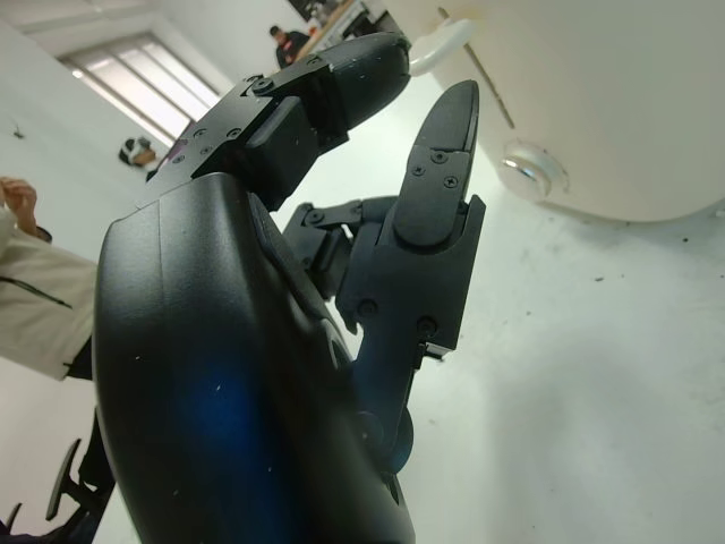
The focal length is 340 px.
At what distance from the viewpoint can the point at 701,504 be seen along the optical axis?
0.359ft

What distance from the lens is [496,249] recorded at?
24.0 cm

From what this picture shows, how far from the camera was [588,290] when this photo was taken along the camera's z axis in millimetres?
180

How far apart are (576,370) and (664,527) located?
0.066 metres

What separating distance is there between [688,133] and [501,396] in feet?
0.465

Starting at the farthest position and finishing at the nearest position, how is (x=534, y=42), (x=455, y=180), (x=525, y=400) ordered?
(x=525, y=400) → (x=534, y=42) → (x=455, y=180)

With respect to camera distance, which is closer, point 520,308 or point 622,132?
point 622,132

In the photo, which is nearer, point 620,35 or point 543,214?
point 620,35

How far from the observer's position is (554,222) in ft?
0.715

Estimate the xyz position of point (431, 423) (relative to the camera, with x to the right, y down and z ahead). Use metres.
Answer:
(0.047, 0.097, 0.204)

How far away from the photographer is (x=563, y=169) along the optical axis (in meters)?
0.168

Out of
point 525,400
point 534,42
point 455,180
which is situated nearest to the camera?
point 455,180

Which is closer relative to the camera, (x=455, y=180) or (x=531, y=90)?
(x=455, y=180)

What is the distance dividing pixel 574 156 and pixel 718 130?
50mm

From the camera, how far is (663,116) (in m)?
0.119

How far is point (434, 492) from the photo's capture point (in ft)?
0.589

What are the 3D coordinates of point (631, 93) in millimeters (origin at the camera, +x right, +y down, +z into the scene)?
(100, -61, 119)

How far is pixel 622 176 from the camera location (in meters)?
0.151

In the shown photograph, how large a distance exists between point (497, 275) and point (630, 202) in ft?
0.276

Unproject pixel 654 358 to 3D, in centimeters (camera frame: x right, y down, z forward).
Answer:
(13.1, 4.2, 14.5)

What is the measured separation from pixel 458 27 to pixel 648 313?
0.152 metres

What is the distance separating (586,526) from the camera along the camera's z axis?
13.0cm
